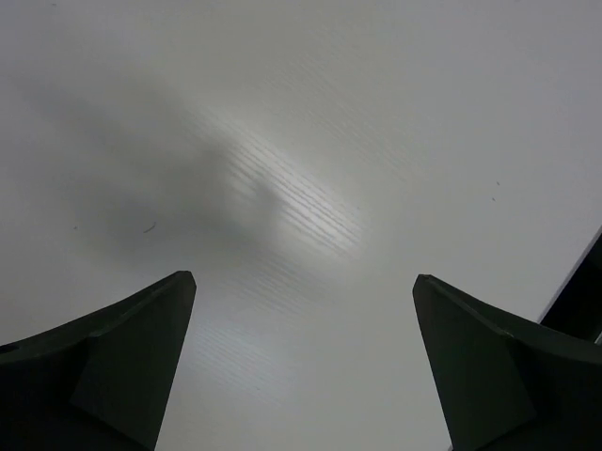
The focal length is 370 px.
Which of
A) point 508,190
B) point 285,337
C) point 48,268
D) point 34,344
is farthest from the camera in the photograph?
point 508,190

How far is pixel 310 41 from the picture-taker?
0.895ft

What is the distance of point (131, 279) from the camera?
27.3 centimetres

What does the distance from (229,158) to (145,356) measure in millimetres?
191

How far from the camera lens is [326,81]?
0.281 meters

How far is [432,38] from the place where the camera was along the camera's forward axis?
0.294 meters

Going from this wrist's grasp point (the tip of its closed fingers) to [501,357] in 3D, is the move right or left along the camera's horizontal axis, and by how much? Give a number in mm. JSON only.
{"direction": "right", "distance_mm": 46}

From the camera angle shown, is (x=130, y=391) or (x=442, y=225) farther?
(x=442, y=225)

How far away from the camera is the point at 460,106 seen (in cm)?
31.1

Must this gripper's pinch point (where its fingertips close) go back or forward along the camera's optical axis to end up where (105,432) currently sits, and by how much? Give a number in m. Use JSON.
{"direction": "back", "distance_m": 0.064}

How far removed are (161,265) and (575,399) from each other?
0.870 feet

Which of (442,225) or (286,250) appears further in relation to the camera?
(442,225)

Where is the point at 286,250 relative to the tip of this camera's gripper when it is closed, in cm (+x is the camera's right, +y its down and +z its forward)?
(-1.4, -0.5, 14.9)

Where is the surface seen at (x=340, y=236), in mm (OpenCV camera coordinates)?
(27, 5, 307)

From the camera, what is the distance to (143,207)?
26.6 centimetres

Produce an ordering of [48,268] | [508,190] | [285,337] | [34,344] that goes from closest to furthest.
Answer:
[34,344] < [48,268] < [285,337] < [508,190]

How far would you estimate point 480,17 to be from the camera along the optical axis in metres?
0.300

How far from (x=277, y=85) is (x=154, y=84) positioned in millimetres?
86

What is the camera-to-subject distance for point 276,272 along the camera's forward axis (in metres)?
0.299

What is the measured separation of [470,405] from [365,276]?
22.2cm

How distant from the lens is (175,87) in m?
0.257

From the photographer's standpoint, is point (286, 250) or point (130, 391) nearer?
point (130, 391)

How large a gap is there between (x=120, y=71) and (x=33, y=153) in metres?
0.080

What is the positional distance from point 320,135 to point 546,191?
0.229m

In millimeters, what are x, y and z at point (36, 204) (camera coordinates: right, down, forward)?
(-185, -18, 249)

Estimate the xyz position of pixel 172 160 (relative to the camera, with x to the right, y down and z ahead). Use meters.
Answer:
(-0.097, -0.050, 0.265)

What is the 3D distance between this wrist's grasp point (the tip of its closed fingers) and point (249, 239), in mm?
147
